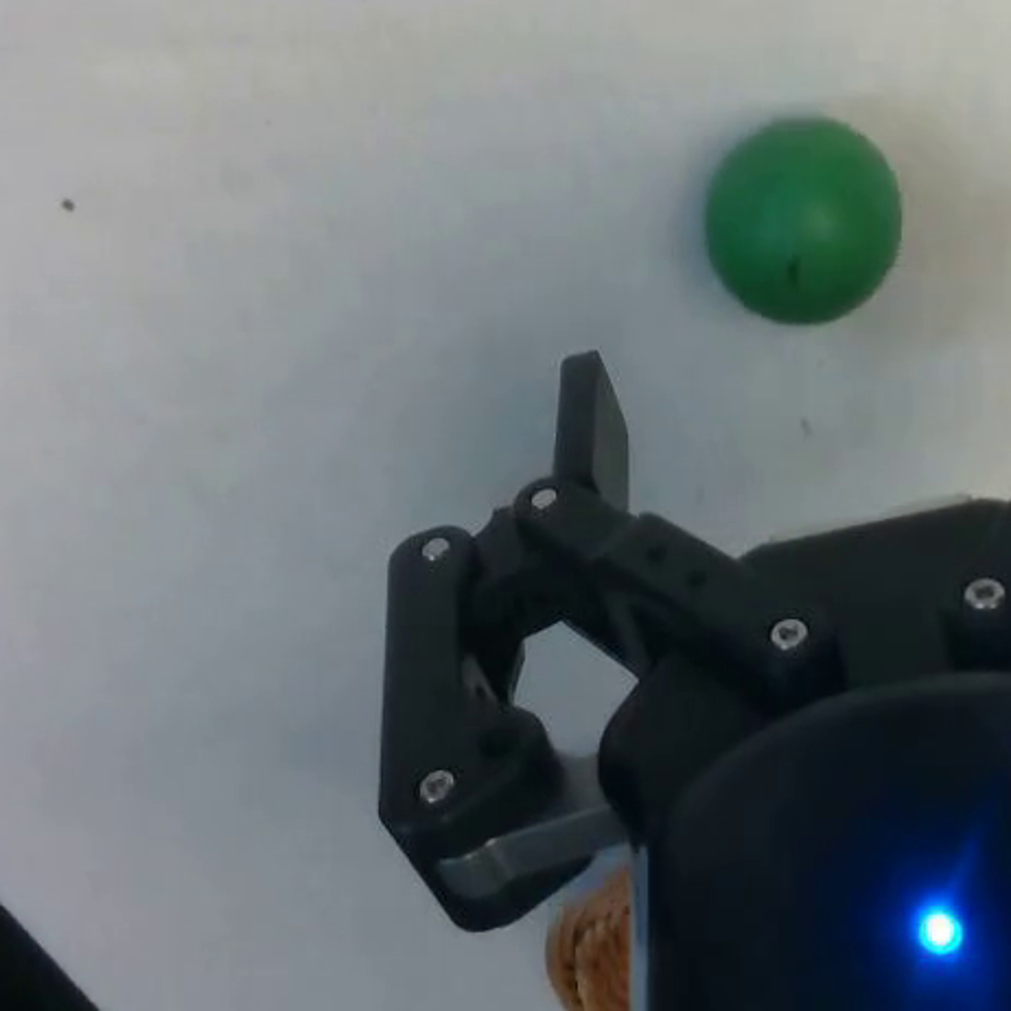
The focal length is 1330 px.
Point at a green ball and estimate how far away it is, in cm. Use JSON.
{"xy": [802, 222], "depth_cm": 27.2}
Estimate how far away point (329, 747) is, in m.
0.435
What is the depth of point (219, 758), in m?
0.440
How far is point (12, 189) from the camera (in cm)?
31.8
